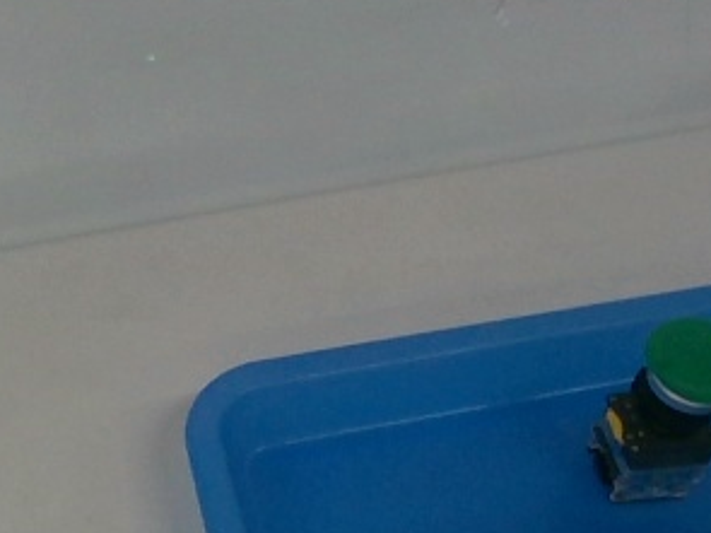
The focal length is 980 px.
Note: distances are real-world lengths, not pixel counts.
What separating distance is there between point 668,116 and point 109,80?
1.100 ft

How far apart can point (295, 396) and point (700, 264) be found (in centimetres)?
23.8

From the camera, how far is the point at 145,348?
0.447 m

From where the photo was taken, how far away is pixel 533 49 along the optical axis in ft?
1.883

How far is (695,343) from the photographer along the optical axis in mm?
370

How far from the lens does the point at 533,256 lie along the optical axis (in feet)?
1.689

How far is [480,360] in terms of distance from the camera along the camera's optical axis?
1.385 feet

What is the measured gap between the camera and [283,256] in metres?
0.501

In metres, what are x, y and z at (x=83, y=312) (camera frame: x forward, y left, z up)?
(0.462, 0.132, -0.022)

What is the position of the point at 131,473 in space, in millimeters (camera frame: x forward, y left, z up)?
(394, 94, -87)

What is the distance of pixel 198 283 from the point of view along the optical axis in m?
0.482

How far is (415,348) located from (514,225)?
0.459 feet

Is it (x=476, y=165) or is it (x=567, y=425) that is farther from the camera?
(x=476, y=165)

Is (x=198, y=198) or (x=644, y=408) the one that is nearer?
(x=644, y=408)

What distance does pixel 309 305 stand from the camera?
476 mm

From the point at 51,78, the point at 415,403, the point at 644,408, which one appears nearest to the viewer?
the point at 644,408

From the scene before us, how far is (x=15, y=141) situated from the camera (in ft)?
1.598

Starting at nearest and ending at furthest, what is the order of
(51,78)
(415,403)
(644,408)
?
(644,408) → (415,403) → (51,78)

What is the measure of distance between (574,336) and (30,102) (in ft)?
0.932

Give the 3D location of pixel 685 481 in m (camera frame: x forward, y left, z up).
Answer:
(0.399, -0.130, -0.087)

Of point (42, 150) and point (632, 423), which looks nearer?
point (632, 423)

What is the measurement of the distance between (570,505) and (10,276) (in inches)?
11.28

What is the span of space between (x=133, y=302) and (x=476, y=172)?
211 mm
